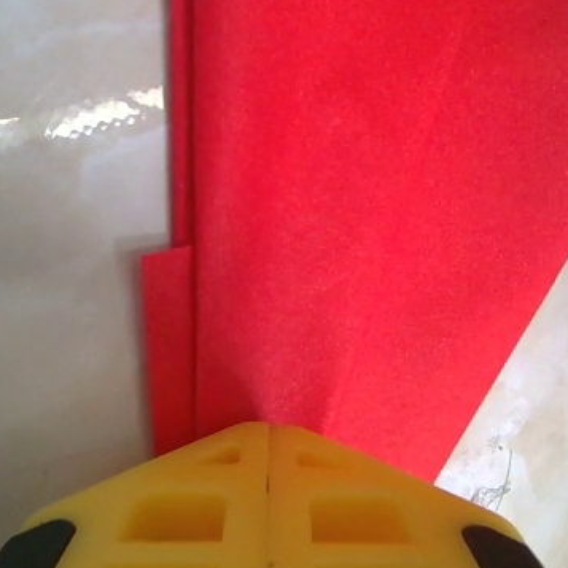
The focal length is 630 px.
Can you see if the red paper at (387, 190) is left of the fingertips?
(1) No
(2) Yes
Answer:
(1)
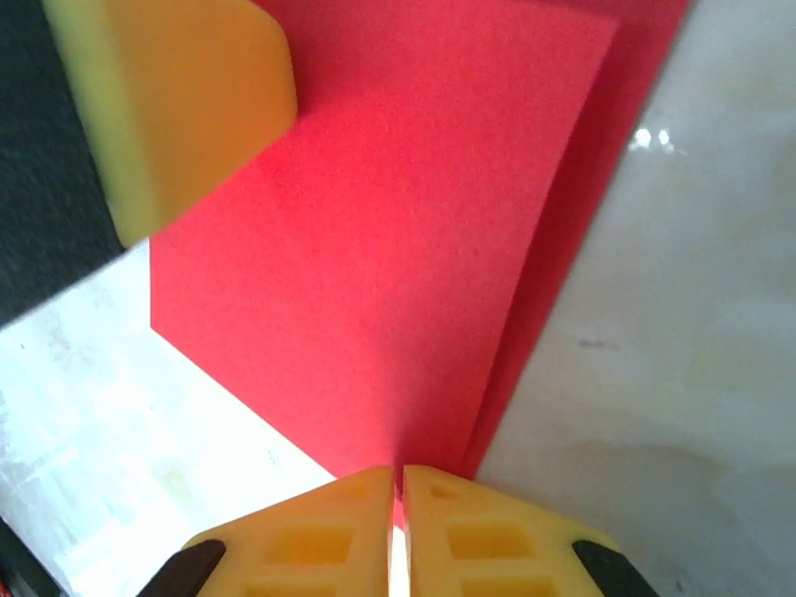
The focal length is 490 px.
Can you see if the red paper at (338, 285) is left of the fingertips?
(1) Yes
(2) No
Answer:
(1)
